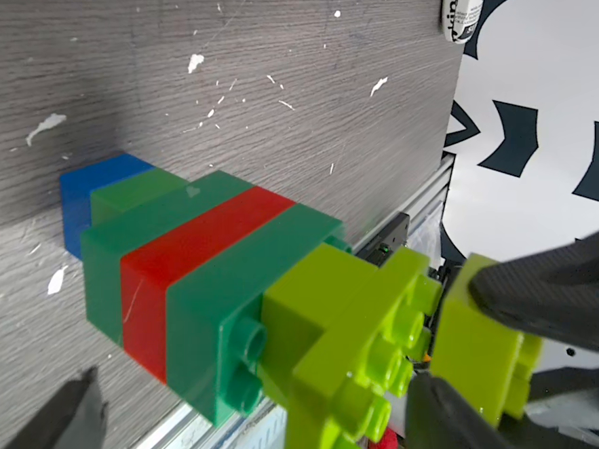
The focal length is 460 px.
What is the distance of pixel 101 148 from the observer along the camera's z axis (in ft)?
0.559

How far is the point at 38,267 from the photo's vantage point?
165 mm

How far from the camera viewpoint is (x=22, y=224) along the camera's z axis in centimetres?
15.3

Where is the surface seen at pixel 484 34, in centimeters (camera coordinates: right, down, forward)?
(26.1, -25.6, 65.3)

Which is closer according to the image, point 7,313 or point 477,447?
point 477,447

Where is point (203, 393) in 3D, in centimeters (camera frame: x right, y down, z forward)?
(-2.5, 3.9, 12.1)

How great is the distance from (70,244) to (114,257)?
5.6 cm

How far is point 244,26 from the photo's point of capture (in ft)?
0.722

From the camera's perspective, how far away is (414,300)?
0.439 feet

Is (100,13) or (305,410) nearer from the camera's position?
(305,410)

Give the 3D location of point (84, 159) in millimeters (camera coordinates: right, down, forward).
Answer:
(-83, -23, 165)

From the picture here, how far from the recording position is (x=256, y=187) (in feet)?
0.538

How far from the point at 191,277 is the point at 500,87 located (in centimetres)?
66.2

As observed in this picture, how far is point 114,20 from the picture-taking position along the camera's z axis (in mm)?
155

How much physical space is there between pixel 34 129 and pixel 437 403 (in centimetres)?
14.0

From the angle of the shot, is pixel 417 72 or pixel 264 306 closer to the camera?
pixel 264 306

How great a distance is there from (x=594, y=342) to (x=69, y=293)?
173 mm

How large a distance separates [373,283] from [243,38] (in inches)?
5.80

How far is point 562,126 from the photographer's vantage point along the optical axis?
2.141 ft

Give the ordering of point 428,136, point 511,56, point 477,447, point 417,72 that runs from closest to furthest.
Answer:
point 477,447 < point 417,72 < point 428,136 < point 511,56

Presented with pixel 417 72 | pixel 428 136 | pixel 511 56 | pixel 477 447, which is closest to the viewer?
pixel 477 447

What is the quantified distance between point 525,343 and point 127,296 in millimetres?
107

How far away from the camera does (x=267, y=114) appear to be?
10.39 inches
